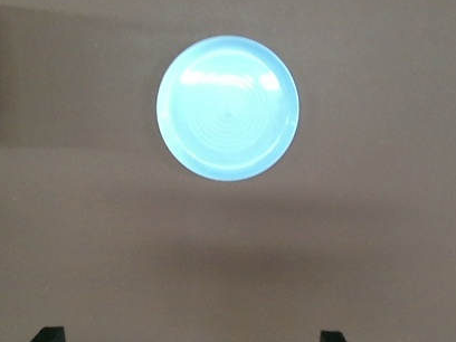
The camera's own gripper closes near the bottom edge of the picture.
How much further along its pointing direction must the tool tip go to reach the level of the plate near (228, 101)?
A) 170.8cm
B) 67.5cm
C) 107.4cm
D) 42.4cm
D

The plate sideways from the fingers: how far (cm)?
1.9cm to the right

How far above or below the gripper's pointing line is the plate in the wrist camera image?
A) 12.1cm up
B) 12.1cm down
A

